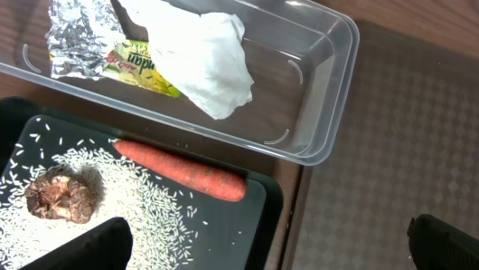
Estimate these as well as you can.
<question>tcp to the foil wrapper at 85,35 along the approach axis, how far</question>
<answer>0.221 m</answer>
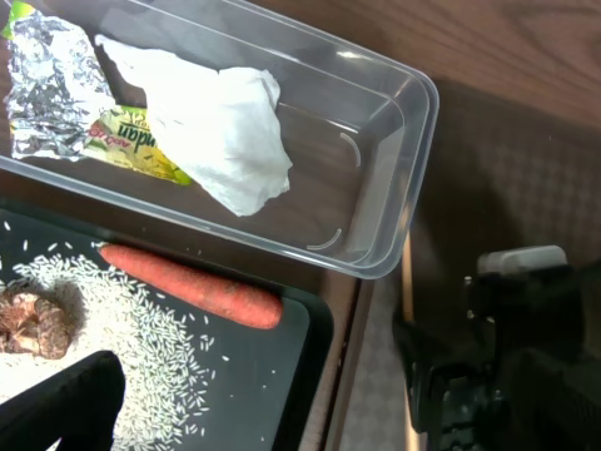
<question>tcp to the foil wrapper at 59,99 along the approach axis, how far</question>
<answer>0.221 m</answer>
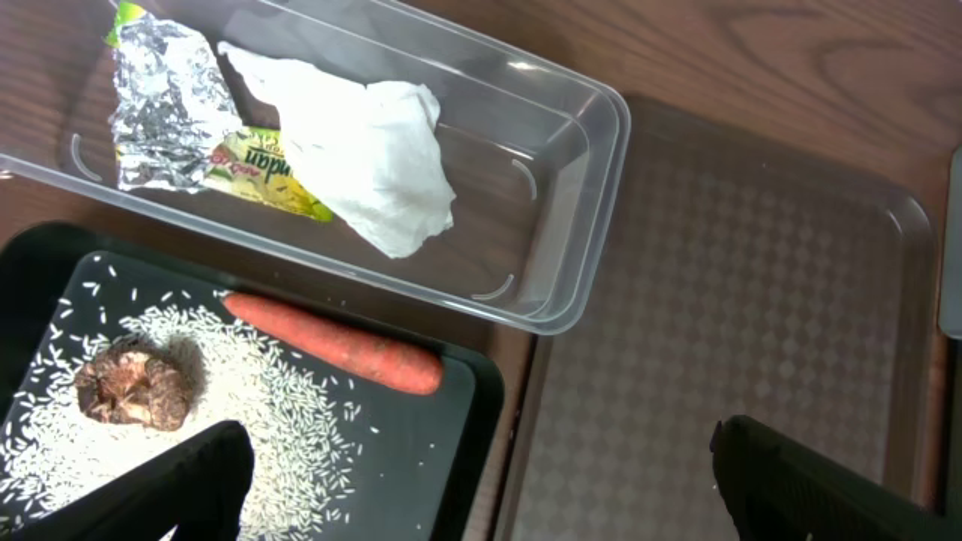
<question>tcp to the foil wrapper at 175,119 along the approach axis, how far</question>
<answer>0.221 m</answer>
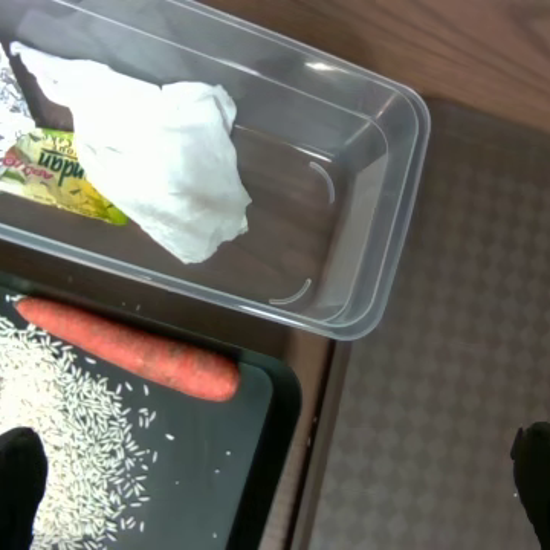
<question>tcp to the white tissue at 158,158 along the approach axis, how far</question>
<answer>0.220 m</answer>
